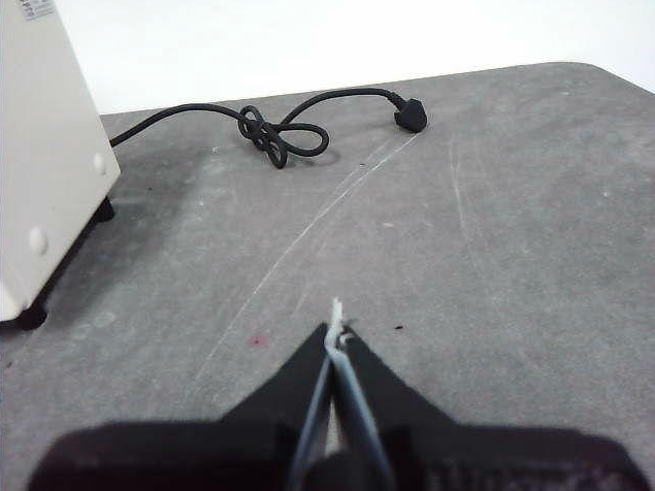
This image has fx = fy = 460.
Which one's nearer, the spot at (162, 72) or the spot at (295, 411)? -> The nearer one is the spot at (295, 411).
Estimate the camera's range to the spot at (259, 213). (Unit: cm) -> Close to 42.4 centimeters.
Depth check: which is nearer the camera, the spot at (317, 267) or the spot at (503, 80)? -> The spot at (317, 267) is closer to the camera.
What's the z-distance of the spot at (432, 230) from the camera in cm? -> Close to 37.2 centimeters.
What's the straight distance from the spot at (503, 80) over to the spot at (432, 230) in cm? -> roughly 41.1 centimeters
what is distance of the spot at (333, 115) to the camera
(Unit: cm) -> It's roughly 62.2 centimeters from the lens.
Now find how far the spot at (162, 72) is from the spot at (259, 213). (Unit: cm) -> Somewhere around 40.8 centimeters.
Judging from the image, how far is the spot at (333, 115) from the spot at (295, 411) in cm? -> Somewhere around 57.8 centimeters.
